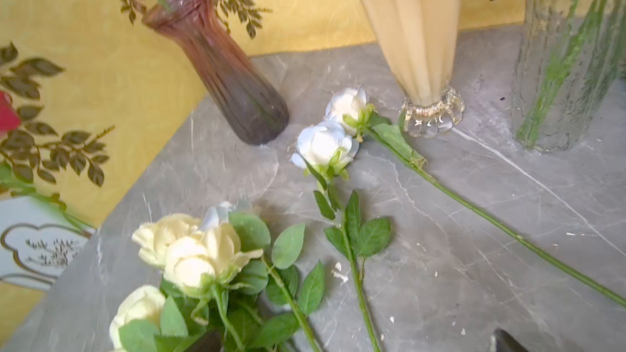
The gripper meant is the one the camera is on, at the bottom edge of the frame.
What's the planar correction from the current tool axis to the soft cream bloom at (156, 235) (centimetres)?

22.3 to the left / 9.7 down

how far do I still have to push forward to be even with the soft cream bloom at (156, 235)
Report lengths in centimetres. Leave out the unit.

19.1

